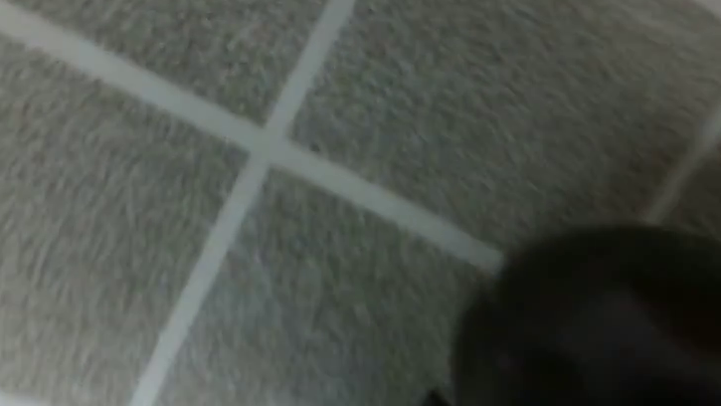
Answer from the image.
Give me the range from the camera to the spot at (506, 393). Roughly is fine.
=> 10 cm
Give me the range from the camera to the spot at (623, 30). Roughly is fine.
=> 11 cm
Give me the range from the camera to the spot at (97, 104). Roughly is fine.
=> 10 cm
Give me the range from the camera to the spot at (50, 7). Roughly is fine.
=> 10 cm
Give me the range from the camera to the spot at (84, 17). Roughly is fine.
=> 10 cm
